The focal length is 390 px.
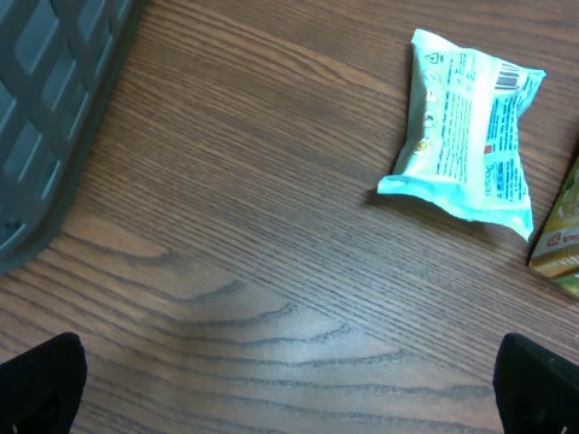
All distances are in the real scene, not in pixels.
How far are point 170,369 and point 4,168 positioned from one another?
115 mm

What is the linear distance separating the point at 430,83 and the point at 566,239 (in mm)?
116

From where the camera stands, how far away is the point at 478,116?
0.753 feet

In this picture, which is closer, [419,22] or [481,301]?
[481,301]

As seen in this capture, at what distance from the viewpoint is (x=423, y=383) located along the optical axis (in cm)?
20.0

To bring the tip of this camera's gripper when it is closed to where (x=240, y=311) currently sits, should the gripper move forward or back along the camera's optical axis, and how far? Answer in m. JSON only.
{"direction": "forward", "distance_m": 0.108}

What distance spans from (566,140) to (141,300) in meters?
0.286

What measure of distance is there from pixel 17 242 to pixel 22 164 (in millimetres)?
39

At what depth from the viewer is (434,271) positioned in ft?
0.727

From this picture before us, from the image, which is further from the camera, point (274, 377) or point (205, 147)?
point (205, 147)

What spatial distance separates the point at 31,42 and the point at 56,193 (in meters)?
0.072

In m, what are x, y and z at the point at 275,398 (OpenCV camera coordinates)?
(-0.007, 0.089, 0.190)

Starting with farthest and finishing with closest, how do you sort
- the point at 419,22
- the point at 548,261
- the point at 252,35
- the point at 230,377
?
the point at 419,22
the point at 252,35
the point at 548,261
the point at 230,377

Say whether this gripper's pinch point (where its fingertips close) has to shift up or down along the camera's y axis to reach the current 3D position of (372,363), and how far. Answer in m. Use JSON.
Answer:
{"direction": "down", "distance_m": 0.041}

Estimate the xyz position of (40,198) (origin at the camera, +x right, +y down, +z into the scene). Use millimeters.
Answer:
(-106, -8, 163)

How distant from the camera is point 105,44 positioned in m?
0.188

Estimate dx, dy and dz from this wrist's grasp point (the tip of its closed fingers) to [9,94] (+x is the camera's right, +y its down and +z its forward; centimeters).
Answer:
(-8.9, -7.4, 3.0)

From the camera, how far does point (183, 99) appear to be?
24.2cm

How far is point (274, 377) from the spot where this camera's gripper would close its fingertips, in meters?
0.109

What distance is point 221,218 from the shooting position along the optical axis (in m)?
0.218

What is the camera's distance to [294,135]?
24.1cm

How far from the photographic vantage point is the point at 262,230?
21.9 cm

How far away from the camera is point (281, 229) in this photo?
220 millimetres

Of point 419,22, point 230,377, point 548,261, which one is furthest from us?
point 419,22

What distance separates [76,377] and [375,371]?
0.149 metres

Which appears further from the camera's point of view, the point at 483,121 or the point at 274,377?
the point at 483,121

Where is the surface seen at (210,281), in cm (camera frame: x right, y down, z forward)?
(-4.2, 3.4, 20.6)
